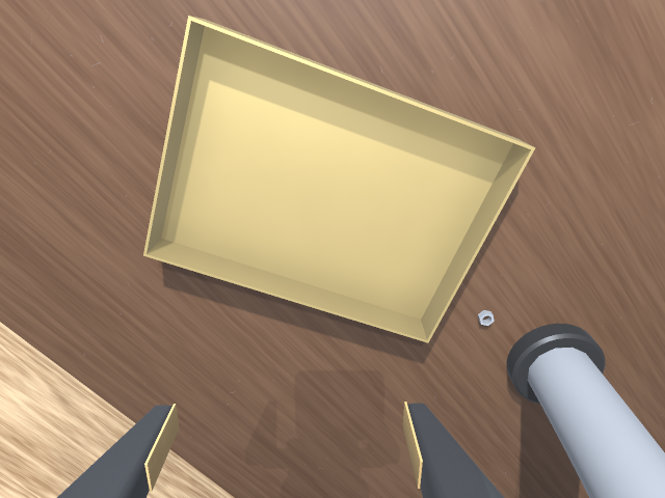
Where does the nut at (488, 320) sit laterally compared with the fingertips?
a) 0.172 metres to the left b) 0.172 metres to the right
b

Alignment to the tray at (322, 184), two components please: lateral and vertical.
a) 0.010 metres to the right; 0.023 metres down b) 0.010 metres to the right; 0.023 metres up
b

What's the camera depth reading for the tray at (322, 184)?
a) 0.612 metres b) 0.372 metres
b

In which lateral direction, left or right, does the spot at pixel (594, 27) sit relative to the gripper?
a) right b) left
a

